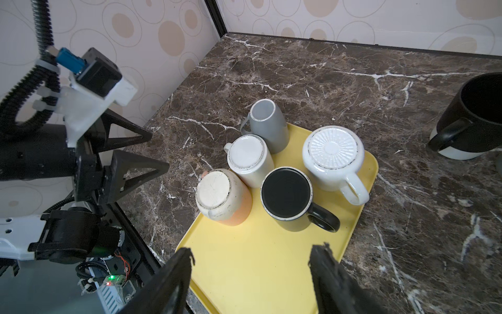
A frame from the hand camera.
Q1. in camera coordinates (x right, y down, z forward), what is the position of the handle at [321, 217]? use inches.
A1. (4.0, 3.3, 9.8)

